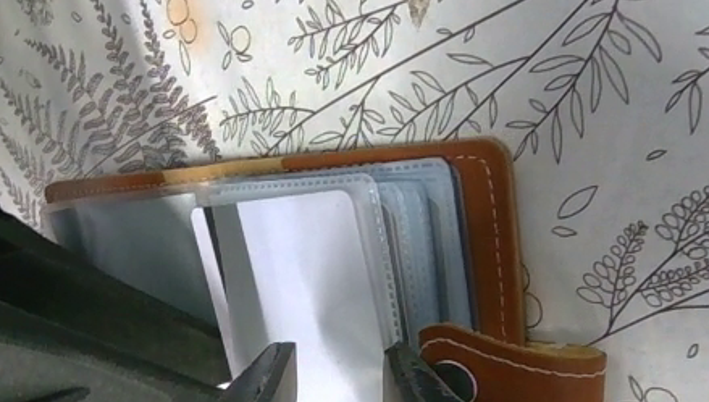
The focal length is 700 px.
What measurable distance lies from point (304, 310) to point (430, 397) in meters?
0.07

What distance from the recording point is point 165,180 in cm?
20.4

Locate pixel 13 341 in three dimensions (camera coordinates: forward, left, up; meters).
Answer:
(0.147, 0.074, -0.030)

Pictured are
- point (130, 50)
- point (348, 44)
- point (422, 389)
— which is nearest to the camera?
point (422, 389)

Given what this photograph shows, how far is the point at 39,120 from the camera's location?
0.809ft

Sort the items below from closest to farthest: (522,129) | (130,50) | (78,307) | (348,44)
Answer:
1. (522,129)
2. (348,44)
3. (78,307)
4. (130,50)

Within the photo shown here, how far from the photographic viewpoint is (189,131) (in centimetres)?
19.4

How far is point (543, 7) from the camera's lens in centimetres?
12.5

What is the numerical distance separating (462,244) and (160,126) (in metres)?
0.10

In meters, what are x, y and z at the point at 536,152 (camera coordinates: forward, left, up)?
(0.131, -0.034, 0.009)

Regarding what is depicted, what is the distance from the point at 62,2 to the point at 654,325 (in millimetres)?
192

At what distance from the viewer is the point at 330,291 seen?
159 mm

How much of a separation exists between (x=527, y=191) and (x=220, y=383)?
0.338 ft

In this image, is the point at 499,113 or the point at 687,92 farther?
the point at 499,113

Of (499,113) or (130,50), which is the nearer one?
(499,113)

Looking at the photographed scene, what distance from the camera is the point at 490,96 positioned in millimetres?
135

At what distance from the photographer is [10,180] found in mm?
272

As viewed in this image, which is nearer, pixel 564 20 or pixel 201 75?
pixel 564 20

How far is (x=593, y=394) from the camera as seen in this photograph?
12.7 cm

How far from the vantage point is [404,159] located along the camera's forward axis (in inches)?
5.90

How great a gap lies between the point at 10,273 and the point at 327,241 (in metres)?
0.09

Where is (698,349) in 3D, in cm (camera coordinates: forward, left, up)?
(12.0, -6.0, -2.6)

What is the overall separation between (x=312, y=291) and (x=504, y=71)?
66 millimetres
